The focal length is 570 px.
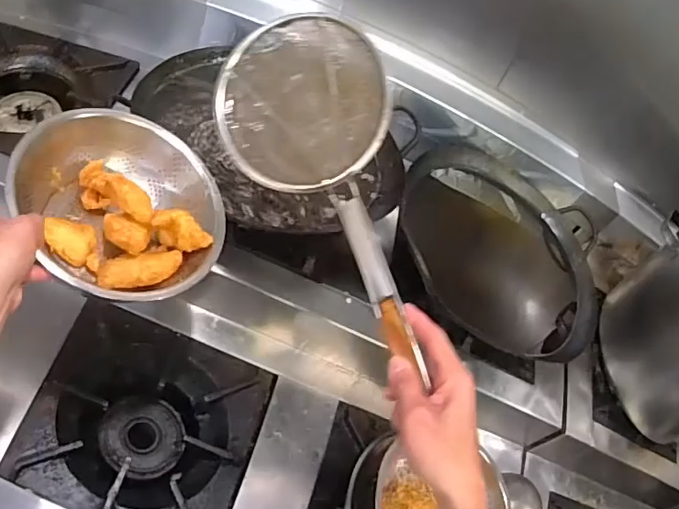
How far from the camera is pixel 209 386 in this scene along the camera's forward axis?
77.0cm

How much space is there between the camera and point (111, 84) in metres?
0.84

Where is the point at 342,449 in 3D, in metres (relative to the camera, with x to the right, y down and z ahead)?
(0.015, 0.280, 0.794)

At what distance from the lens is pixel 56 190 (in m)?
0.56

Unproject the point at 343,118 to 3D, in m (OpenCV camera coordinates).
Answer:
(0.009, -0.135, 0.562)

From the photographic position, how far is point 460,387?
42.8 cm

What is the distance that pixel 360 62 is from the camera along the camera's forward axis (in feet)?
1.86

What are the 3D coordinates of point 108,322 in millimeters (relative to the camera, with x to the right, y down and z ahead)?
(-322, 96, 740)

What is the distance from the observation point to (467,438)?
415 mm

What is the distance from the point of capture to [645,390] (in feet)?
3.06

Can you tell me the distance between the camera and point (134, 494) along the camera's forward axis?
62.8 centimetres

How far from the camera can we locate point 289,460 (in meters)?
0.75
